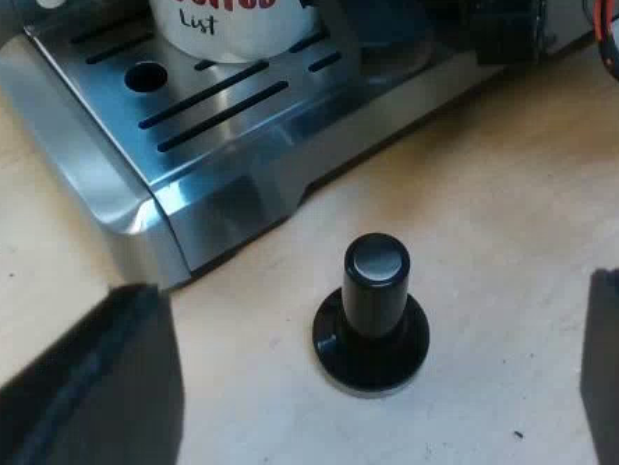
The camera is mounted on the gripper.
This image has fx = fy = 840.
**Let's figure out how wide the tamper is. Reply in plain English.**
I'd estimate 4.6 cm.

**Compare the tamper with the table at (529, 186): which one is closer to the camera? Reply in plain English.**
Going with the tamper.

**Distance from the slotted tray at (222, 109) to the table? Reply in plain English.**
15.6 cm

